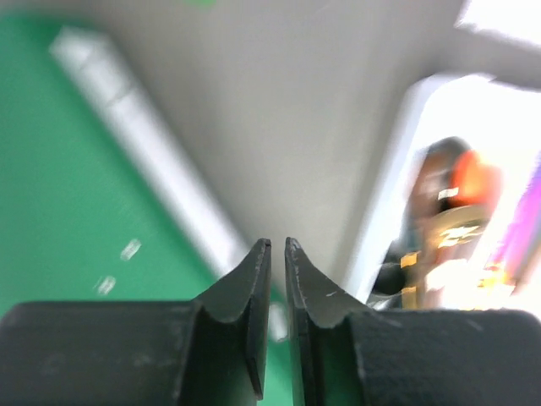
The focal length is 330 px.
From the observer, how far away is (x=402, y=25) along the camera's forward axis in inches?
8.27

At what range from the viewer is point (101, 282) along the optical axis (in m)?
0.19

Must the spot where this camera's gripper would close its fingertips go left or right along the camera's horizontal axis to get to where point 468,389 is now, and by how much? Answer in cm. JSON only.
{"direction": "right", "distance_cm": 1.6}

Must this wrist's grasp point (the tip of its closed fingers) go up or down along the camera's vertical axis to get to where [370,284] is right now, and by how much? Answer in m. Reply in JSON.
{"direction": "down", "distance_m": 0.044}

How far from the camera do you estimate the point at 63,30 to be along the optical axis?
16.5cm

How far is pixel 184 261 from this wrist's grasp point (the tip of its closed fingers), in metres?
0.06

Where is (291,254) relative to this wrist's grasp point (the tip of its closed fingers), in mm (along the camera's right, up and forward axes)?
(5, 0, -25)

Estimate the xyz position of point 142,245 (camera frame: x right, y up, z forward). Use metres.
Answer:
(-0.072, -0.023, 0.178)

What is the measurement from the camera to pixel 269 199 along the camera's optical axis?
253 millimetres

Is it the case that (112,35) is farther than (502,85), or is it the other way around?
(502,85)

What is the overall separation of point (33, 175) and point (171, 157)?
7.5 cm

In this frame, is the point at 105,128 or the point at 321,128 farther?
the point at 321,128

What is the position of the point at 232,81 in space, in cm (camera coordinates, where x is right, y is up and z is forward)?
(-2.8, 8.1, 21.8)

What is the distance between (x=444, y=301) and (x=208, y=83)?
9.80 inches

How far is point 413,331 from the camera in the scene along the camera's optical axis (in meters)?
0.03

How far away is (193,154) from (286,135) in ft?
0.22

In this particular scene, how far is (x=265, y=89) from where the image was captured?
22.1cm

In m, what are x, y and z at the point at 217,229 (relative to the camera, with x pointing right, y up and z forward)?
(-0.039, -0.018, 0.226)

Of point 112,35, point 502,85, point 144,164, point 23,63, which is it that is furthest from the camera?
point 502,85

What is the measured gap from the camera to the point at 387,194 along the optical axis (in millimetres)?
243

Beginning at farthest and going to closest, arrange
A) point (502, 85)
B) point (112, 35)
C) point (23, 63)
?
point (502, 85) > point (112, 35) > point (23, 63)

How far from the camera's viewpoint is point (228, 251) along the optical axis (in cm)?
22.3

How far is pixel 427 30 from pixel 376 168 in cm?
9.6

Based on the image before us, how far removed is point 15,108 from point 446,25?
0.25 m

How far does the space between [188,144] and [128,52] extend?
0.07m

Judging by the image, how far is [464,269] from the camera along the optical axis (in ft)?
0.85

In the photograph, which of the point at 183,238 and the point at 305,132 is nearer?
the point at 183,238
